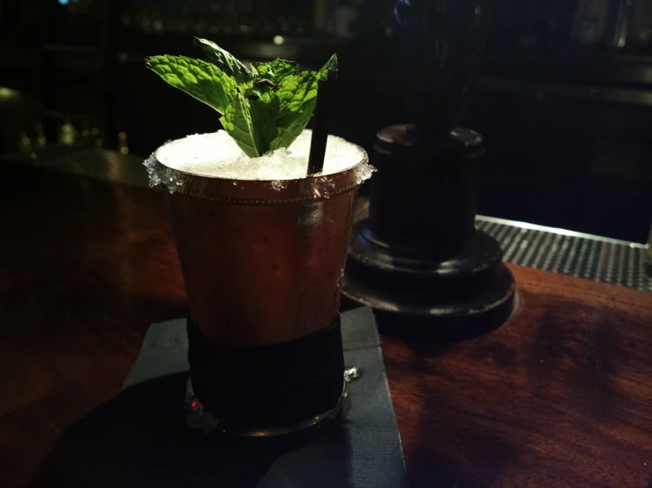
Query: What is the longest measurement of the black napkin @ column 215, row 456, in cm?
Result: 13.4cm
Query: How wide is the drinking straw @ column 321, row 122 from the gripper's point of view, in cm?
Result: 0.5cm
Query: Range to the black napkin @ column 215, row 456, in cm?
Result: 31.7cm
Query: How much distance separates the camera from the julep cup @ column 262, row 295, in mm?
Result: 318mm
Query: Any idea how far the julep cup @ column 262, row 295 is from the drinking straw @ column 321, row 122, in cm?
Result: 7.2cm
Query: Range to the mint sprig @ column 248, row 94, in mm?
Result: 313mm
